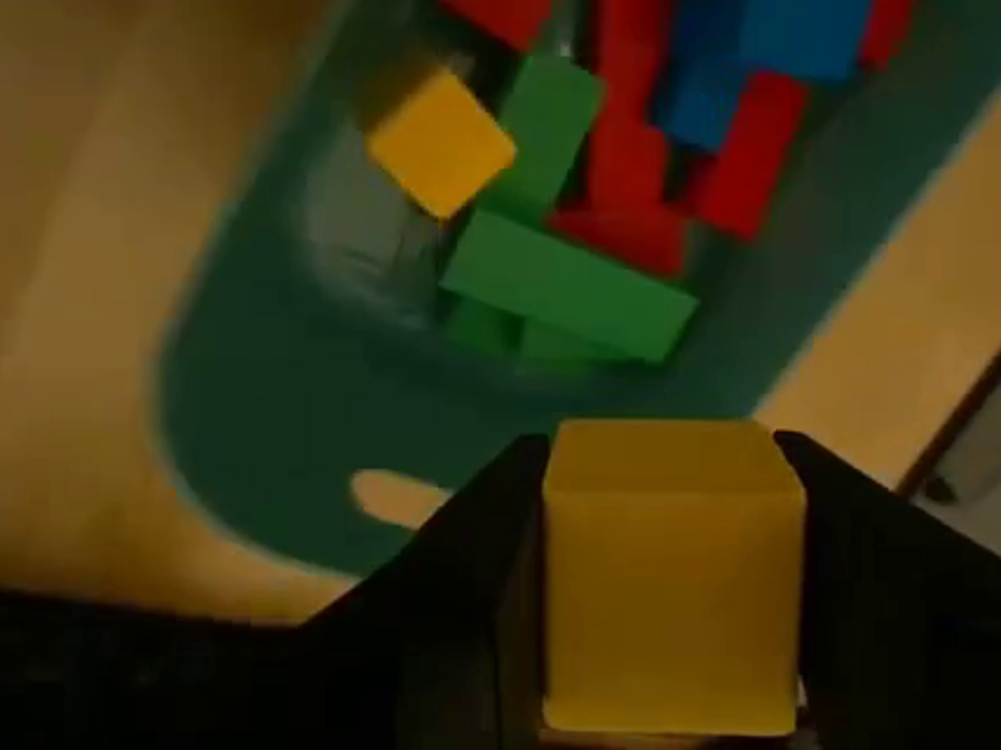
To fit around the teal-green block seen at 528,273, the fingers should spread 0.027 metres.
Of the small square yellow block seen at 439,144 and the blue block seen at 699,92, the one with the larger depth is the blue block.
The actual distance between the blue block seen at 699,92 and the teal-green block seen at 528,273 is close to 0.076 metres.
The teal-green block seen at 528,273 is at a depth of 0.236 metres.
